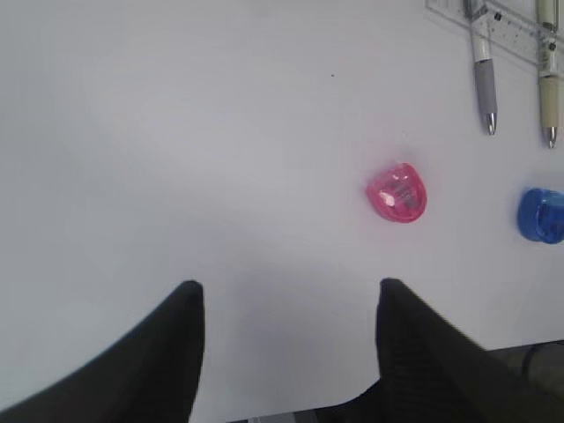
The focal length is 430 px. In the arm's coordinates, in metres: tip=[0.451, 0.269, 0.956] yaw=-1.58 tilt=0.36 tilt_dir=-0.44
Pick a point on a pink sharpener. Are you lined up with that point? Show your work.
Pink sharpener: pixel (398, 191)
Going straight down, the gripper lands at: (245, 230)
Gap right in the image ≈ 0.109 m
Gap up in the image ≈ 0.029 m
Image right, in the arm's axes = (cos(yaw), sin(yaw)) = (cos(-1.58), sin(-1.58)) = (-0.009, -1.000)
Image up, in the arm's axes = (-sin(yaw), cos(yaw)) = (1.000, -0.009)
Move = gap right × image right + gap up × image up = 0.109 × (-0.009, -1.000) + 0.029 × (1.000, -0.009) = (0.028, -0.109) m
Goal = tip + move = (0.451, 0.269) + (0.028, -0.109) = (0.479, 0.160) m
Length of the move = √(0.028² + (-0.109)²) = 0.113 m
Lined up (within 0.02 m)? 0.113 ≥ 0.02, so no
